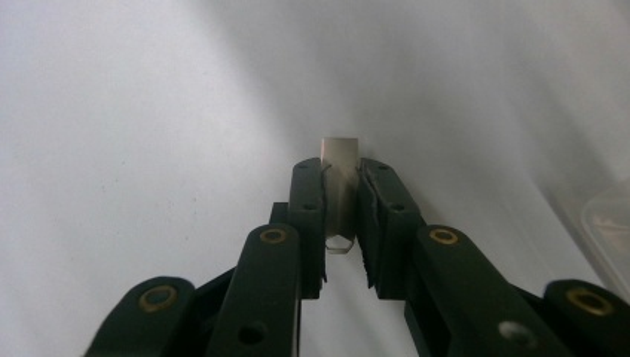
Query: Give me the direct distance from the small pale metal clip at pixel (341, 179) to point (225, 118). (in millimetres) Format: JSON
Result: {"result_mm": 60}
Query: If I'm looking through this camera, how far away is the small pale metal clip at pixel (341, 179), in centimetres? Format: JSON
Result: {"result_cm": 10.0}
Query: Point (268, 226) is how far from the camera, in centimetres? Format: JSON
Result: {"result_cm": 7.6}
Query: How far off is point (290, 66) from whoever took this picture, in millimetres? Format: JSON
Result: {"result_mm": 132}
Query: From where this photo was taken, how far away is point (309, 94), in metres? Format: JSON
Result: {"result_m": 0.131}
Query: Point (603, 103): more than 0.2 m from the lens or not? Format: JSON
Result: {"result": false}
